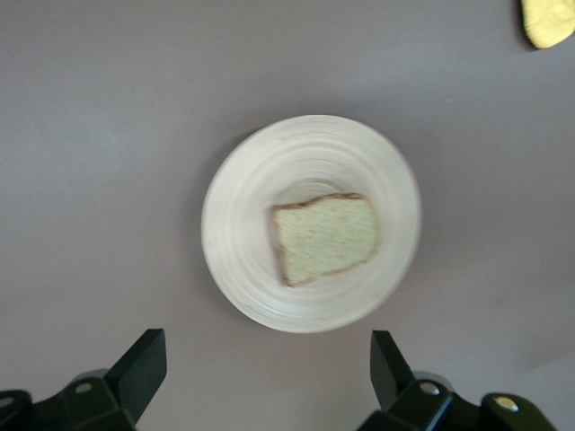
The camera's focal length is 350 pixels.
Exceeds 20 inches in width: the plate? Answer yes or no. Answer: No.
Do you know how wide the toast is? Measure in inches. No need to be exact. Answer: 6 inches.
